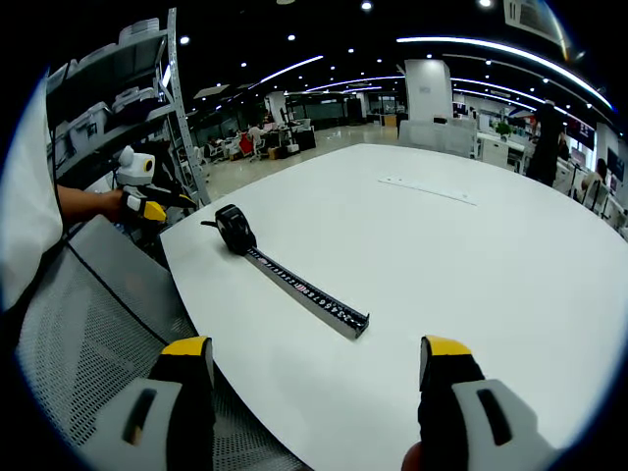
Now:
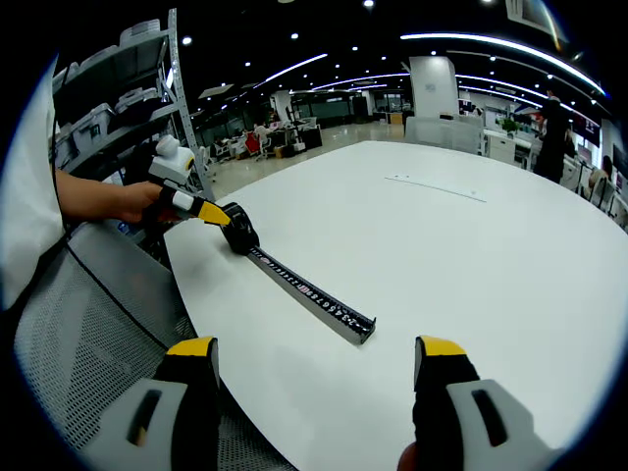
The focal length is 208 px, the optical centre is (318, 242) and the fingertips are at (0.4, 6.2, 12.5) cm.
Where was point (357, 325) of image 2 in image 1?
[352, 320]
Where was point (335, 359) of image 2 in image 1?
[331, 355]
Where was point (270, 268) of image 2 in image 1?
[267, 268]
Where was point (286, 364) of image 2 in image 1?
[284, 359]
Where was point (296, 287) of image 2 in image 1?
[294, 285]
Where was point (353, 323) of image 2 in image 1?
[348, 319]
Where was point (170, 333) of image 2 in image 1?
[170, 331]
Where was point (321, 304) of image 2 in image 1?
[317, 302]
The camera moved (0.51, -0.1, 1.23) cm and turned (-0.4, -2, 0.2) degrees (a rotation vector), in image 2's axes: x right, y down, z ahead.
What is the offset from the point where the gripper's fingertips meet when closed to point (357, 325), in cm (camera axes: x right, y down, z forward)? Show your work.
Same point in image 1: (352, 320)
Lens distortion: small
Corrected for the turn = (352, 320) rotated by (0.4, 2, -0.2) degrees = (360, 319)
Disparity in y = 319 - 325 = -6 px, too small to triangulate
Depth ~ 20.0 cm
Right of the camera ~ 4.1 cm
Down from the camera ~ 8.5 cm
From the fingertips = (right, down, depth) - fingertips = (4.1, 8.5, 20.0) - (0.4, 6.2, 12.5) = (3.7, 2.3, 7.5) cm
Between the fingers? no
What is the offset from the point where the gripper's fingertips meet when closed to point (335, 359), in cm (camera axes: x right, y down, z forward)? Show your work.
Same point in image 1: (331, 355)
Lens distortion: too large to triangulate
Depth ~ 18.6 cm
Right of the camera ~ 1.7 cm
Down from the camera ~ 11.8 cm
From the fingertips = (right, down, depth) - fingertips = (1.7, 11.8, 18.6) - (0.4, 6.2, 12.5) = (1.3, 5.6, 6.1) cm
Between the fingers? no
